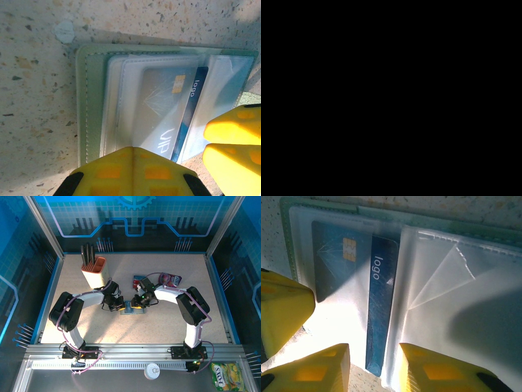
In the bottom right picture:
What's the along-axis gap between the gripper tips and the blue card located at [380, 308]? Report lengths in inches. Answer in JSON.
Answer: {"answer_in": 0.8}
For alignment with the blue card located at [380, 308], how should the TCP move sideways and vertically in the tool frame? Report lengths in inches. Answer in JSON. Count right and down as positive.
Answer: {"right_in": 0.1, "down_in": -0.5}
